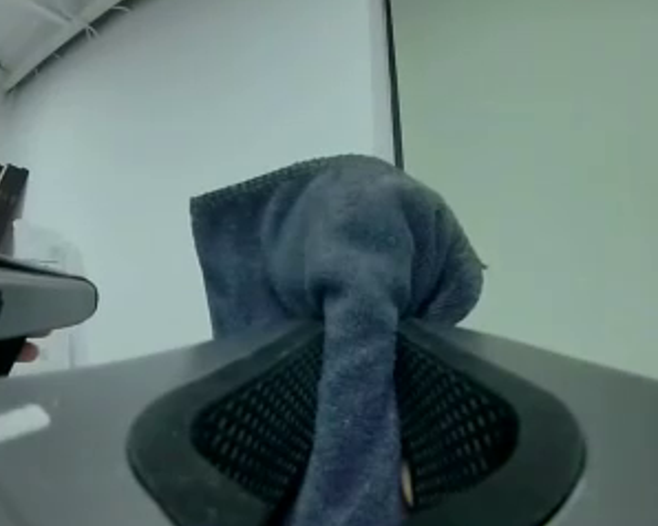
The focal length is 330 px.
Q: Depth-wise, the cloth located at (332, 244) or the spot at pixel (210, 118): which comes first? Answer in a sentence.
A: Of the spot at pixel (210, 118) and the cloth located at (332, 244), the one nearer the lens is the cloth located at (332, 244).
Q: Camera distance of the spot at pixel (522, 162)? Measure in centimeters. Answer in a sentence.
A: The estimated depth of the spot at pixel (522, 162) from the camera is 79.9cm.
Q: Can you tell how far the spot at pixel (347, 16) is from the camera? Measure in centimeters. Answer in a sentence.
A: The camera is separated from the spot at pixel (347, 16) by 83.8cm.
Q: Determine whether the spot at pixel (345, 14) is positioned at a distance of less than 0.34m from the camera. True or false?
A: False
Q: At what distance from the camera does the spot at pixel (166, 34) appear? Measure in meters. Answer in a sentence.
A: Relative to the camera, the spot at pixel (166, 34) sits at a depth of 1.236m.
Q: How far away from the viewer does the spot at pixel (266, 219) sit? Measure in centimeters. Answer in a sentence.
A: Measured from the camera, the spot at pixel (266, 219) is 12.3cm away.
